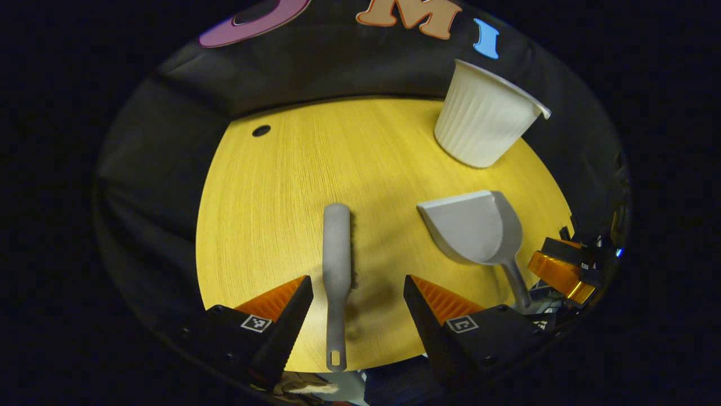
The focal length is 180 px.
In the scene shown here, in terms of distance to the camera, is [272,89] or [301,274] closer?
[301,274]

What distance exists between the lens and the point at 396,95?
1.429 ft

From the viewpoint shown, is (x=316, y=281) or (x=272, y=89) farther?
(x=272, y=89)

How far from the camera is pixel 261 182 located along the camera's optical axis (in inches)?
11.31

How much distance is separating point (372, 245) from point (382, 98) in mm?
442

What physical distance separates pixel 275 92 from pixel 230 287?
18.63 inches

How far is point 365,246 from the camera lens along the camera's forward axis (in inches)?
9.60

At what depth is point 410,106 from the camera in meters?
0.406

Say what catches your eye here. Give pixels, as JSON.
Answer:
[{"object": "small broom", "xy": [336, 265]}]

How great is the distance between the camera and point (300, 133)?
35.2cm

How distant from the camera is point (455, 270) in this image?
0.232 m

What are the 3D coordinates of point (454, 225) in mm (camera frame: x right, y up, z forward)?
(150, -34, 260)

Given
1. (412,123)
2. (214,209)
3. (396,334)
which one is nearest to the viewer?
(396,334)

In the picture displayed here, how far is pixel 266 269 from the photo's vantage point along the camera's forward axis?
216 mm

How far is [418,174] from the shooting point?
1.005 ft

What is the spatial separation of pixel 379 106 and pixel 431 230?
0.371 metres

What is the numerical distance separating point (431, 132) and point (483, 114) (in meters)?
0.165

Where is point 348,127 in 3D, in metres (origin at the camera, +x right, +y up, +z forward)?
(-0.027, 0.197, 0.359)
